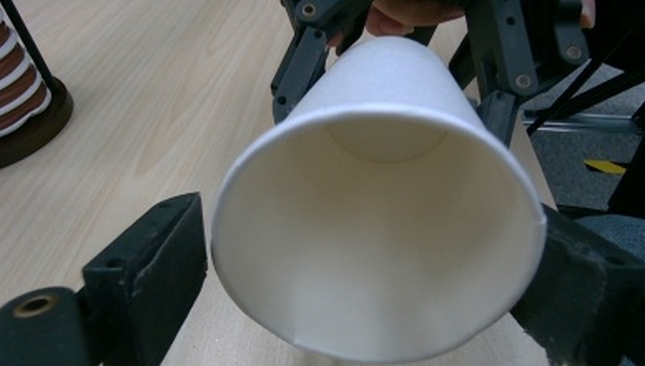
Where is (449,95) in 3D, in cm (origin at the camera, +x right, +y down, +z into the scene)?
(2.3, -1.6, 6.5)

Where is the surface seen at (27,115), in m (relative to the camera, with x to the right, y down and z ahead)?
(-0.199, -0.045, 0.237)

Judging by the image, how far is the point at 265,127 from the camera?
0.257 metres

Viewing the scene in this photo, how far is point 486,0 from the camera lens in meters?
0.132

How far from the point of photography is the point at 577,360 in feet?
0.215

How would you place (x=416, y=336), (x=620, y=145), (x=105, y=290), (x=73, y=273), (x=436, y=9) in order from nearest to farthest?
(x=105, y=290)
(x=416, y=336)
(x=436, y=9)
(x=73, y=273)
(x=620, y=145)

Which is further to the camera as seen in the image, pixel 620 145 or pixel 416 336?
pixel 620 145

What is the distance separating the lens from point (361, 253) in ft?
0.326

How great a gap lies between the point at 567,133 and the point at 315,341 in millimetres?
1589

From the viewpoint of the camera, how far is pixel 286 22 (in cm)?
36.1

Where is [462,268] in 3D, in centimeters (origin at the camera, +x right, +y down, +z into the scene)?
(3.2, 1.9, 8.2)

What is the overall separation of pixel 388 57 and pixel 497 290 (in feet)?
0.182

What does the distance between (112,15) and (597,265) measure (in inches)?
17.98

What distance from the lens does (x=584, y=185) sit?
1193 mm

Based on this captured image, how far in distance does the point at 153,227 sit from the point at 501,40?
0.122m

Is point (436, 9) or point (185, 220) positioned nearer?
point (185, 220)

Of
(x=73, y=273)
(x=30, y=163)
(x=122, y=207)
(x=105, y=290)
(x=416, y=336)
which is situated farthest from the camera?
(x=30, y=163)

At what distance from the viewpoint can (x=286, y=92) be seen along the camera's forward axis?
0.117 m

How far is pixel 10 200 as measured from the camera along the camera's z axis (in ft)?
0.705

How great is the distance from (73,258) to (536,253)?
8.41 inches

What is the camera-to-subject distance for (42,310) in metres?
0.056

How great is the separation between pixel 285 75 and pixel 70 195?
178 millimetres
